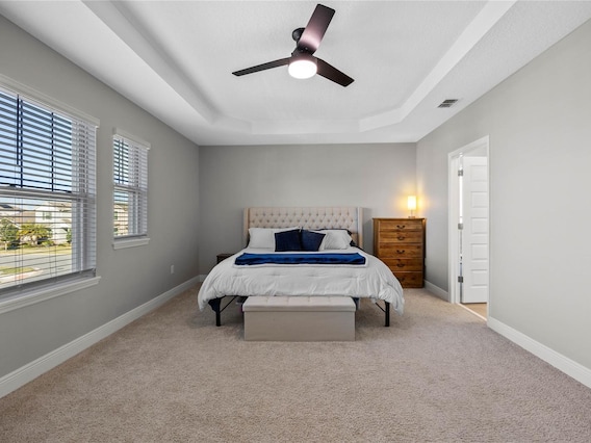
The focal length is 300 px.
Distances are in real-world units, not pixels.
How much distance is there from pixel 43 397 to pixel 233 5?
298cm

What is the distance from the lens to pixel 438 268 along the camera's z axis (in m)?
4.57

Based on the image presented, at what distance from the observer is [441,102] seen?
11.6ft

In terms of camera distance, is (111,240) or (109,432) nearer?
(109,432)

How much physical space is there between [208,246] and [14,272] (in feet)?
11.6

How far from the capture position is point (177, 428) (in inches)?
67.7

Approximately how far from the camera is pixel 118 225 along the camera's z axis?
11.0 feet

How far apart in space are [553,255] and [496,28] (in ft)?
5.85

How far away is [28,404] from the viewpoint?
76.8 inches

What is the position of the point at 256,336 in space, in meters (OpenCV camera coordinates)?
(-0.37, 1.11, 2.93)

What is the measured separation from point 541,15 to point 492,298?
2.56 m

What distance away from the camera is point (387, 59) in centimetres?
294

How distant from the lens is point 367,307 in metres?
3.97

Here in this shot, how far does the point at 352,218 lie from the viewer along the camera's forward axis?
5.38m

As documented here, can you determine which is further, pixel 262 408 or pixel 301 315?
pixel 301 315

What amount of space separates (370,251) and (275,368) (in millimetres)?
3518

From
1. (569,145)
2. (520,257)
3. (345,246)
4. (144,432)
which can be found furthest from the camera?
(345,246)

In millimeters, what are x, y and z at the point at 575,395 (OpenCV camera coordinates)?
(1857, 1154, 1983)

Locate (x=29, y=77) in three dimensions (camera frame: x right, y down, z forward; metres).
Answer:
(-1.93, -1.05, 2.24)

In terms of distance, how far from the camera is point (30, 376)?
2.23 meters

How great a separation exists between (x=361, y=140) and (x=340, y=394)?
4229 mm

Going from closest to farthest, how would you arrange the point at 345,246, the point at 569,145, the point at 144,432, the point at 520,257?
1. the point at 144,432
2. the point at 569,145
3. the point at 520,257
4. the point at 345,246

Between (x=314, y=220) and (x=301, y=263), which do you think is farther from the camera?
(x=314, y=220)
